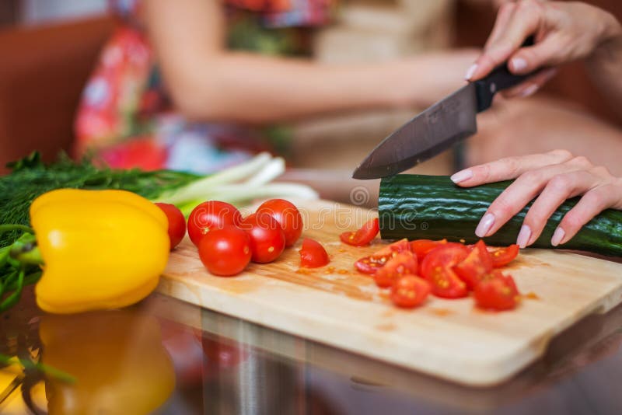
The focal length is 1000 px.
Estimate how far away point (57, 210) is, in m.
0.747
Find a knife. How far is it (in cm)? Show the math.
Pixel: (438, 126)
Edge pixels: (354, 177), (532, 43)
Span in the image = √((532 - 354)² + (177 - 43)²) = 223 px
Real span ≈ 19.8 cm
Depth = focal length × real span / span in the image = 1000 × 19.8 / 223 = 88.8 cm
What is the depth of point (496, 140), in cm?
123.4
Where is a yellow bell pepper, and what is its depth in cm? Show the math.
Pixel: (97, 248)
Edge pixels: (41, 257), (167, 237)
Span in the image = √((167 - 41)² + (257 - 237)²) = 128 px
Real span ≈ 9.5 cm
Depth = focal length × real span / span in the image = 1000 × 9.5 / 128 = 74.2 cm
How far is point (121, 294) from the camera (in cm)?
76.0
